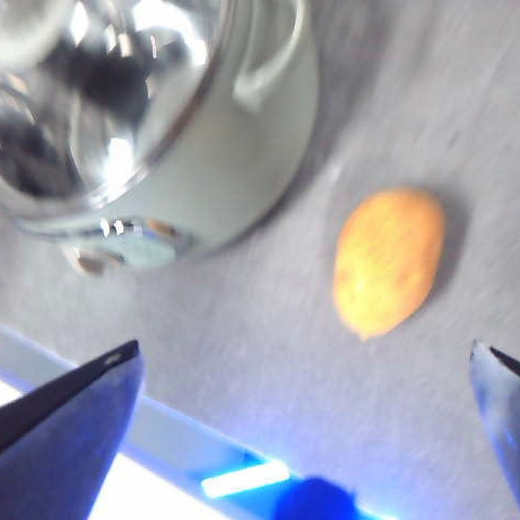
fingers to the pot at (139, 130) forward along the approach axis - 12.0 inches.
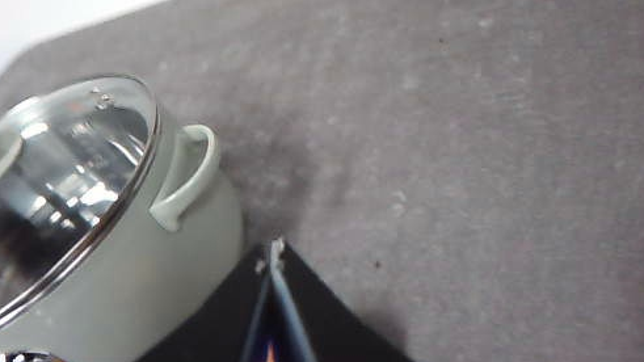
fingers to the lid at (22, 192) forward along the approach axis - 12.5 inches.
